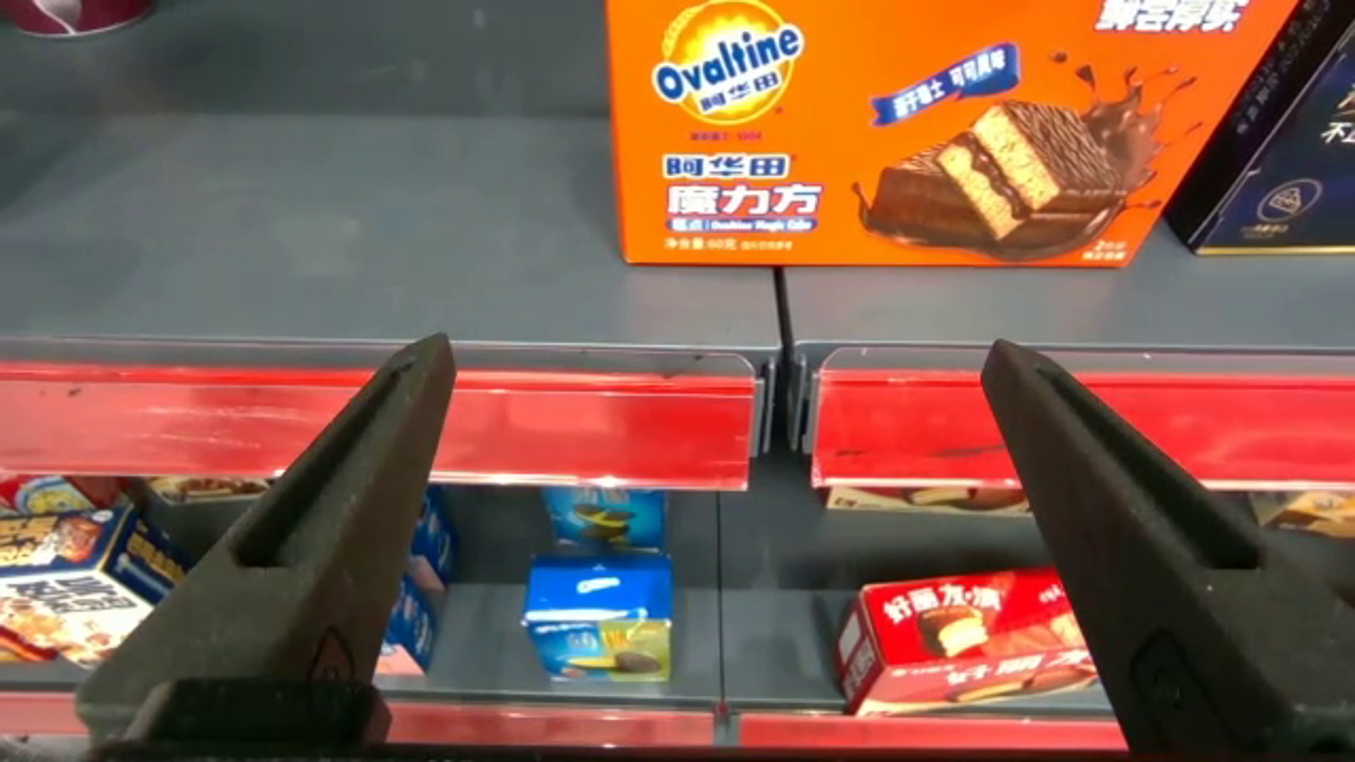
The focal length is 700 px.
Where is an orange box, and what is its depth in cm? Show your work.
Position in the image: (911, 128)
Edges: (612, 133), (1212, 133)
Span in pixels = 1212 − 612 = 600 px
Real span ≈ 17.1 cm
Depth = focal length × real span ÷ span in pixels = 700 × 17.1 ÷ 600 = 20.0 cm
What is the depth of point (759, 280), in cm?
23.3
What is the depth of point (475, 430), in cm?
21.8
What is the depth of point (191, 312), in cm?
23.1
